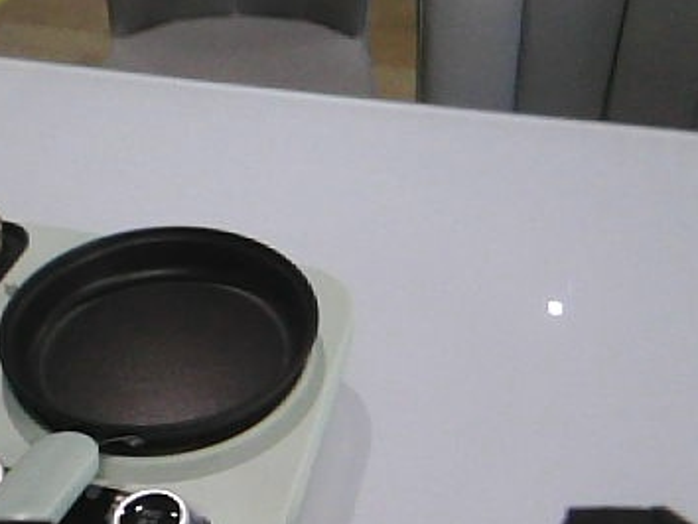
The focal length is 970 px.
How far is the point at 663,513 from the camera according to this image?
101 millimetres

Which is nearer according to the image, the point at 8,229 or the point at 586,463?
the point at 586,463

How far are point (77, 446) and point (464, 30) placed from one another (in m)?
0.926

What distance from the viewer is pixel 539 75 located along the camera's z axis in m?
1.281

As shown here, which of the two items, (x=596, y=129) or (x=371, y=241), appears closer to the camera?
(x=371, y=241)

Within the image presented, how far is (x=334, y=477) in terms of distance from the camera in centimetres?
51.0

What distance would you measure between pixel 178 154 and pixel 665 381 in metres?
0.412

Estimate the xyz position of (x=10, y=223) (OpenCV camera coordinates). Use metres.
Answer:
(-0.209, -0.024, 0.591)

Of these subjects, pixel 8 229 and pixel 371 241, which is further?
pixel 371 241

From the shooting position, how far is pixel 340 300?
0.538 meters

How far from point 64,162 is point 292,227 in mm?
205

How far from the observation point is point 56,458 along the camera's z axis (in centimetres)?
39.1

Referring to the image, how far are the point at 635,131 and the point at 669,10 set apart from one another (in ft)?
1.504

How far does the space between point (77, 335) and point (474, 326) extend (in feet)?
0.818

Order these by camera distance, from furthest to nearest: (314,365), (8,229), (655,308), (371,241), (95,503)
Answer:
(371,241)
(655,308)
(8,229)
(314,365)
(95,503)

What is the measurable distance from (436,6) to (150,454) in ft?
2.870

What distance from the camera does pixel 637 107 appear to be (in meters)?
1.275

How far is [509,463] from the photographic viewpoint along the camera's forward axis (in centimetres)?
52.4

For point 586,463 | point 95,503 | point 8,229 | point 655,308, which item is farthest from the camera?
point 655,308

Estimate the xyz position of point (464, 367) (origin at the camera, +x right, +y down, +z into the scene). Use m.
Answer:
(0.069, 0.064, 0.586)

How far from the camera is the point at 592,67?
4.192 ft

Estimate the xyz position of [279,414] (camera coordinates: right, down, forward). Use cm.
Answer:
(-3.4, 7.3, 46.2)

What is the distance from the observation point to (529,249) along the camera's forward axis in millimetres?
689
